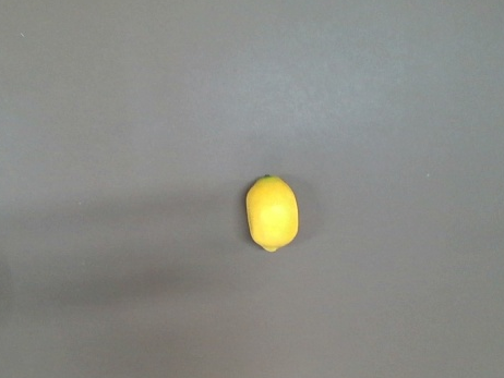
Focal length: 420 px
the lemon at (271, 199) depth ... 0.493m
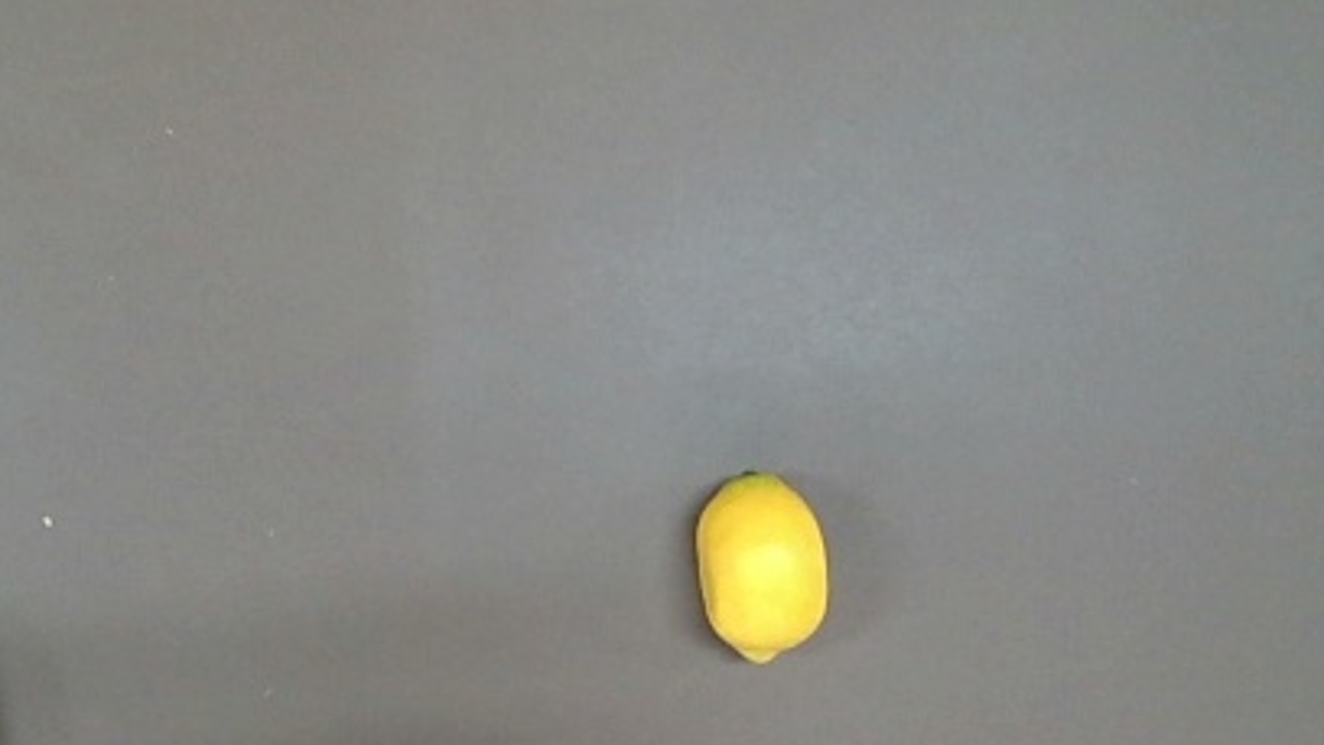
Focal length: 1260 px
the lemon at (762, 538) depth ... 0.599m
